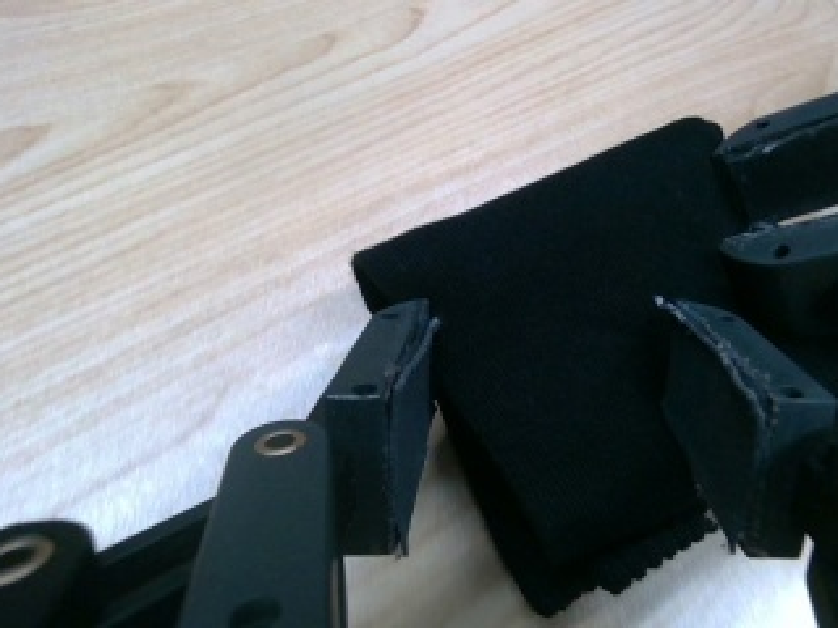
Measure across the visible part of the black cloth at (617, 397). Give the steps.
Physical size ≈ 6.9 cm
Opposite edges: (531, 187), (679, 548)
Size in pixels = √((679 − 531)² + (548 − 187)²) = 390 px
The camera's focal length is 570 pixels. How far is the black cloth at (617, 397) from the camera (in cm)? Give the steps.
Depth = focal length × physical size / size in pixels = 570 × 6.9 / 390 = 10.1 cm
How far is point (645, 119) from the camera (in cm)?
18.0
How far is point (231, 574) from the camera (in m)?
0.049
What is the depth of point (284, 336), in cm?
12.3
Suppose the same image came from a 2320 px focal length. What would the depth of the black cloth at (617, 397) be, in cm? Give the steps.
Depth = focal length × physical size / size in pixels = 2320 × 6.9 / 390 = 41.0 cm
